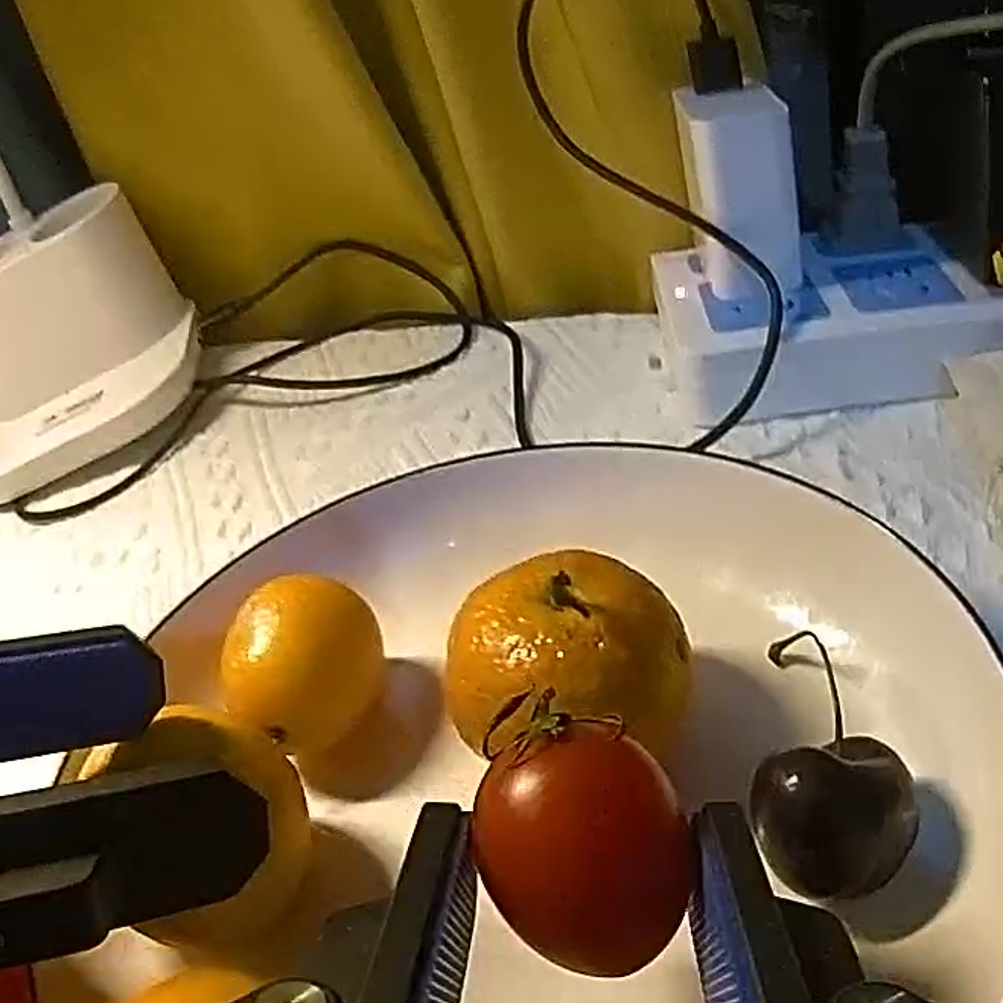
**A vertical line sweeps across the photo from left to right. Which does it reach last, the small fruit seen at (306, 655) or the tomato seen at (577, 821)?**
the tomato

**From the camera's view, which of the two is not the leftmost: the small fruit seen at (306, 655) or the tomato seen at (577, 821)?**
the tomato

**Would `dist(the small fruit seen at (306, 655)) < dist(the tomato seen at (577, 821))` evaluate to true, with dist measured from the camera?**
no

**Assuming they are the same real size, which would fill less of this camera's frame, the tomato seen at (577, 821) or the small fruit seen at (306, 655)?**
the small fruit

